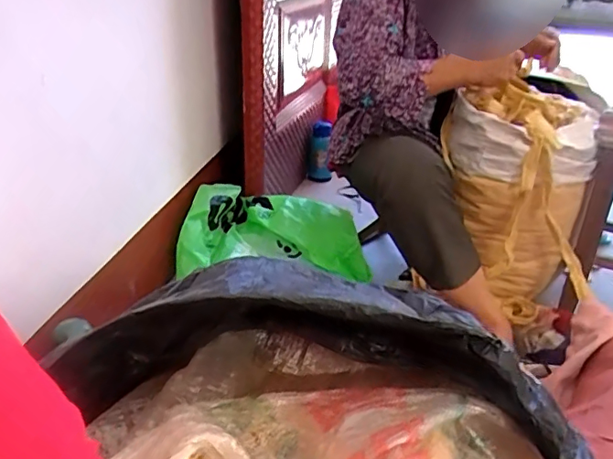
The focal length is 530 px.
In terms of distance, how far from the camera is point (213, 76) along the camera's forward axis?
1407 mm

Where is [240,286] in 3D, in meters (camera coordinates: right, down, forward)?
(-0.054, 0.047, 0.435)

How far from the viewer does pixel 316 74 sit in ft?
5.969

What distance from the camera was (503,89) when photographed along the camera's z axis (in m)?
1.042

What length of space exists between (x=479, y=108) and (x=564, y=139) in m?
0.167

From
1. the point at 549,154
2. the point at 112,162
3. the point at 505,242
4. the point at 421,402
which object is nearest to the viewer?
the point at 421,402

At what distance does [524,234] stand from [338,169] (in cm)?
41.9

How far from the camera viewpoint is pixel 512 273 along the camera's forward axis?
3.784ft

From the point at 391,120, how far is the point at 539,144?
10.80 inches

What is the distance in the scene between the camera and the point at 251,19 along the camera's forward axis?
1.276 m

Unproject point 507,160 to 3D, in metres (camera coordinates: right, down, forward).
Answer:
(0.387, -0.133, 1.020)

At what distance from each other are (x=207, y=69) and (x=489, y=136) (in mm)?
757

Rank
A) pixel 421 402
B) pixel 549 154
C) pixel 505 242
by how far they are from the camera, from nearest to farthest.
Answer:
pixel 421 402 → pixel 549 154 → pixel 505 242

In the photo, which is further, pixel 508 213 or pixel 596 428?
pixel 508 213

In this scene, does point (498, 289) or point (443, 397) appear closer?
point (443, 397)

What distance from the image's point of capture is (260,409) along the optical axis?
0.454m

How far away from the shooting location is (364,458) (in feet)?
1.237

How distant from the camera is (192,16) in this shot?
1.335 meters

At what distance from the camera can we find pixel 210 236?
130.5 centimetres

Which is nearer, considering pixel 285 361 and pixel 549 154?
pixel 285 361

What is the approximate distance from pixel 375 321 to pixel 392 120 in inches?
26.07

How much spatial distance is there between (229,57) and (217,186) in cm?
34.4

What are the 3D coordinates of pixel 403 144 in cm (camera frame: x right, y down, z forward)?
(17.9, -15.7, 98.2)
